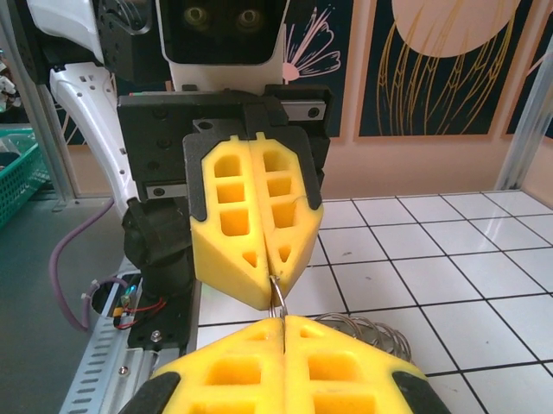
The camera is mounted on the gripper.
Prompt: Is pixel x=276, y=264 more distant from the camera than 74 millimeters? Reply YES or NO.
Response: YES

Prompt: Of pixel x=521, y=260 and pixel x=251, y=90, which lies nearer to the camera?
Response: pixel x=251, y=90

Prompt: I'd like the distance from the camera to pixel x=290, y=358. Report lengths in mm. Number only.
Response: 68

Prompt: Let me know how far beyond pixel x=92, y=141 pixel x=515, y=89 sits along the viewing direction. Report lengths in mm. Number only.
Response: 323

